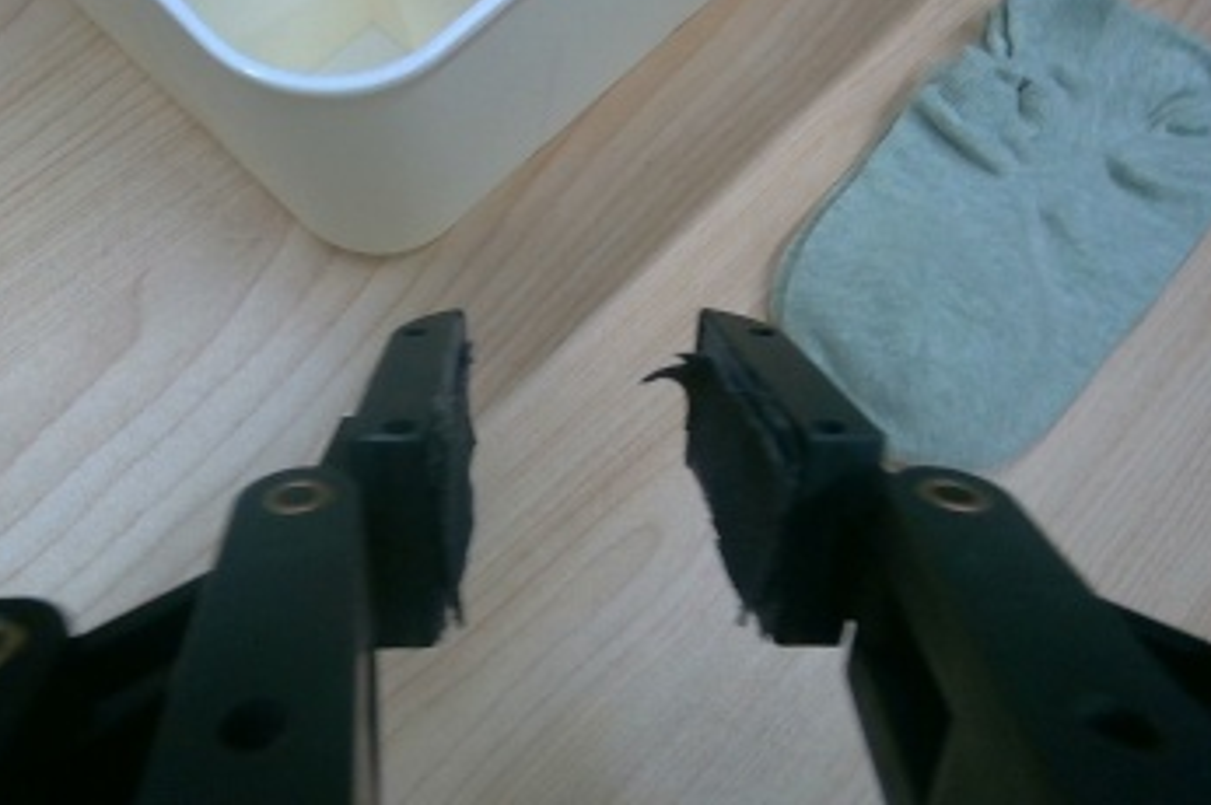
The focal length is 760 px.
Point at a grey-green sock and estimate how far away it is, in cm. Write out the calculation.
Pixel: (988, 253)
Endpoints: (897, 121), (1137, 320)
Apparent span = √((1137 − 897)² + (320 − 121)²) = 312 px
Actual span ≈ 8.2 cm
Depth = focal length × actual span / apparent span = 760 × 8.2 / 312 = 20.0 cm
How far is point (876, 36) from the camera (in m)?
0.220
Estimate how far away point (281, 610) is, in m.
0.061
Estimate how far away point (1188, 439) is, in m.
0.192
